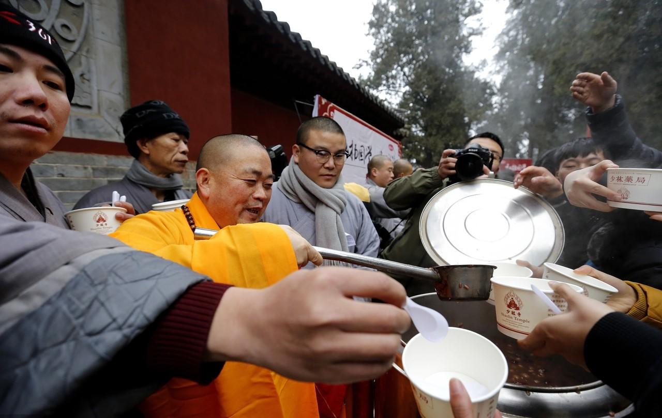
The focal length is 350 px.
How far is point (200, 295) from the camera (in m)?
0.411
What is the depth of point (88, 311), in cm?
38.4
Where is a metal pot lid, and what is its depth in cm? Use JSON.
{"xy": [491, 225], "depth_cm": 102.7}
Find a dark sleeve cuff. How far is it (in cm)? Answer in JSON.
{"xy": [186, 335], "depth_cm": 39.5}
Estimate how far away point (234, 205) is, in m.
0.918
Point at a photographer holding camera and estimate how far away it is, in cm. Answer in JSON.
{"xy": [424, 190], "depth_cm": 128.6}
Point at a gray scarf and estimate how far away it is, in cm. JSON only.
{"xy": [318, 205], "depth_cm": 131.3}
